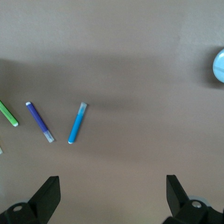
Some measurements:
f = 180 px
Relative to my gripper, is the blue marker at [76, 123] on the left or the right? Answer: Left.
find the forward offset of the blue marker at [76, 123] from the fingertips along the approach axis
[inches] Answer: 13.3 in.
